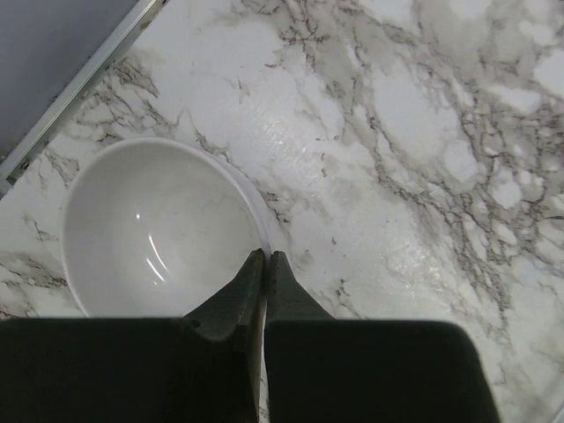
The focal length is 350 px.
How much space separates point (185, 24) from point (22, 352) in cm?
28.6

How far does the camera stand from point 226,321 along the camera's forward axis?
0.077 m

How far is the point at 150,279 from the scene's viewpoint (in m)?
0.195

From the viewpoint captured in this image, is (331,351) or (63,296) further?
(63,296)

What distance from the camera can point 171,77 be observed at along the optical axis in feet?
0.876

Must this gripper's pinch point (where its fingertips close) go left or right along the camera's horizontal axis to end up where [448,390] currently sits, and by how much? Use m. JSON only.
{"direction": "right", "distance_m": 0.021}

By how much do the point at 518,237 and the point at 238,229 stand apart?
227 mm

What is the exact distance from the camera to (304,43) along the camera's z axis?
0.861ft

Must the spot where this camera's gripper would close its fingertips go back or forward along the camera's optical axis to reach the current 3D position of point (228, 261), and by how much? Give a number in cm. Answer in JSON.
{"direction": "forward", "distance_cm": 4.2}

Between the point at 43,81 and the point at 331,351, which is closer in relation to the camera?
the point at 331,351

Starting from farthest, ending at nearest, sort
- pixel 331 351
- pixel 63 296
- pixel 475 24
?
pixel 63 296 → pixel 475 24 → pixel 331 351

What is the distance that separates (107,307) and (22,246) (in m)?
0.161

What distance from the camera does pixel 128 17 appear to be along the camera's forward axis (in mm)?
268

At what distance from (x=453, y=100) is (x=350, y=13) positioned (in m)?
0.103

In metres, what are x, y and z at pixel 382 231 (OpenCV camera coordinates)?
(0.077, 0.012, 0.273)

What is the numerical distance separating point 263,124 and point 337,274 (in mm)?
132

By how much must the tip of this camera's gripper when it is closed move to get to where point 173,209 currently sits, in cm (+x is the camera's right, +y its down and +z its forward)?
(-5.5, -2.2, 4.1)

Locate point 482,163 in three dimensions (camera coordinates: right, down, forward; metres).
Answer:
(0.154, -0.041, 0.267)

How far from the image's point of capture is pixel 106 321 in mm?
34

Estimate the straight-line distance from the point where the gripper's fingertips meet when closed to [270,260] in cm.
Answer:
1.7

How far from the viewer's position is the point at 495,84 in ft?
0.857

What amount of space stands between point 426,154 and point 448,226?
0.195 ft

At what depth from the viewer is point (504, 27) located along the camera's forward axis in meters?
0.258

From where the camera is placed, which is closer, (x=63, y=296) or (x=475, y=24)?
(x=475, y=24)

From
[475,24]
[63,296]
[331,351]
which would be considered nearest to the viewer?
[331,351]

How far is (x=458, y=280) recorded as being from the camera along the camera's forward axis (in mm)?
275

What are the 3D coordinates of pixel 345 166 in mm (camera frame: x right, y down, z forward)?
(47, -38, 270)
